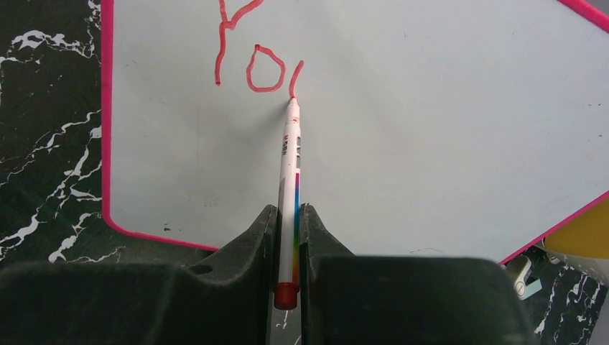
Suppose the pink-framed white board @ (451,90) gets bumped rightward in the photo. Does that move it toward the centre? Answer: no
Which side of the image centre has room free of the pink-framed white board @ (451,90), left or right? Answer: left
